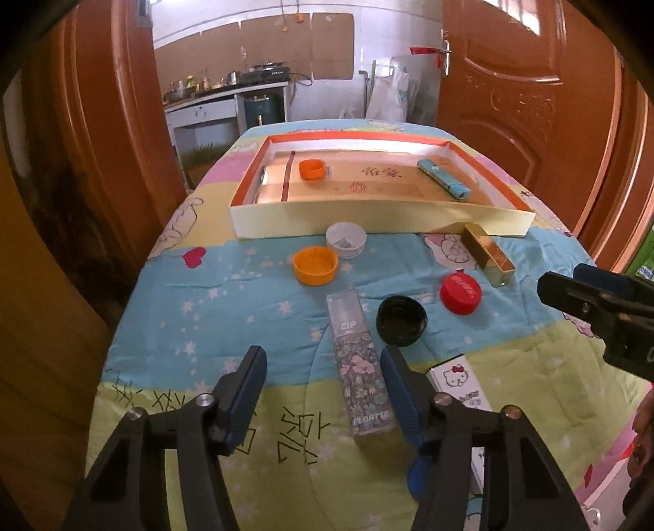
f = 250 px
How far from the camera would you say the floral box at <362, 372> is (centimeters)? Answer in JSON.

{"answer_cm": 11.0}

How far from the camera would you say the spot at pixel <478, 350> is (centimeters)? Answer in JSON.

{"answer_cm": 13.1}

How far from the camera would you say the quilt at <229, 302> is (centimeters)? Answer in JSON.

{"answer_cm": 15.8}

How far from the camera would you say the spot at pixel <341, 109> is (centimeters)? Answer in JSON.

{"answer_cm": 170.6}

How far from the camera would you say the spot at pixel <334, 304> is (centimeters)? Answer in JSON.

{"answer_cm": 14.0}

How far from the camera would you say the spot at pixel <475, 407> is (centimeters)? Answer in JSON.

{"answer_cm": 10.0}

